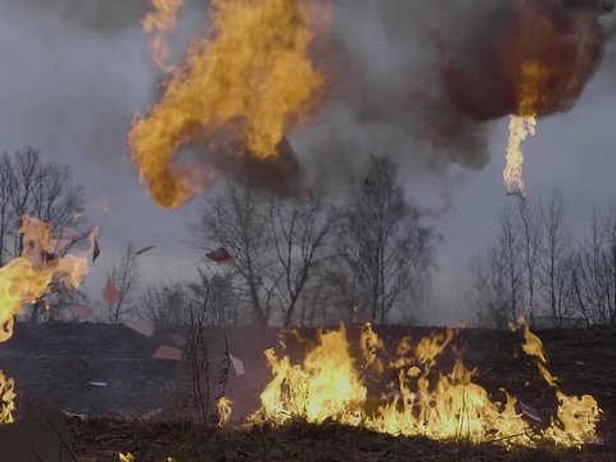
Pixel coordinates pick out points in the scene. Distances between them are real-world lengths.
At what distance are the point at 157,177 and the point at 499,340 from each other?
11260 mm

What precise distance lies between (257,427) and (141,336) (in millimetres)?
9779

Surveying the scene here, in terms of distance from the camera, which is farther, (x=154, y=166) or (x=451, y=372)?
(x=451, y=372)

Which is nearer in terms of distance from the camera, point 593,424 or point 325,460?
point 325,460

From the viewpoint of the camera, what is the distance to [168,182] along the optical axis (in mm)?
11385

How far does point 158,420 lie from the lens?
1045cm

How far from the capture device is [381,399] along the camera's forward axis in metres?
12.1

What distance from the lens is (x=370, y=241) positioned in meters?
29.0

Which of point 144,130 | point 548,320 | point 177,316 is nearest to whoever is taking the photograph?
point 144,130

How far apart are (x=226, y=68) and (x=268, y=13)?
110 cm

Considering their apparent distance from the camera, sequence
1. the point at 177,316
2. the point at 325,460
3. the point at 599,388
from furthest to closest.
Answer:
the point at 177,316
the point at 599,388
the point at 325,460

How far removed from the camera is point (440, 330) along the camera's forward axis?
782 inches

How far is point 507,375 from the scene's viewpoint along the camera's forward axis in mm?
16548

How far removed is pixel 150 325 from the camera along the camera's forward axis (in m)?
19.7

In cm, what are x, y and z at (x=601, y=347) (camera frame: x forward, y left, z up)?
(1791, -709, -281)

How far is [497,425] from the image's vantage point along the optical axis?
1107cm

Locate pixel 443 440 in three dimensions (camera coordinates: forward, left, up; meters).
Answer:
(9.72, -1.79, -2.77)

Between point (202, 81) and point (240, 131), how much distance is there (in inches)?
46.3

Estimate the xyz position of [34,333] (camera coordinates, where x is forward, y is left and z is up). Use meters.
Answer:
(17.62, 6.67, -2.49)

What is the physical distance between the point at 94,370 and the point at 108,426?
6.67 metres

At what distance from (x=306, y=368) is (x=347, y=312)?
16313 millimetres

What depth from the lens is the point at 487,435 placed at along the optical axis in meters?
10.5

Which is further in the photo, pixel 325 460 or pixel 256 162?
pixel 256 162
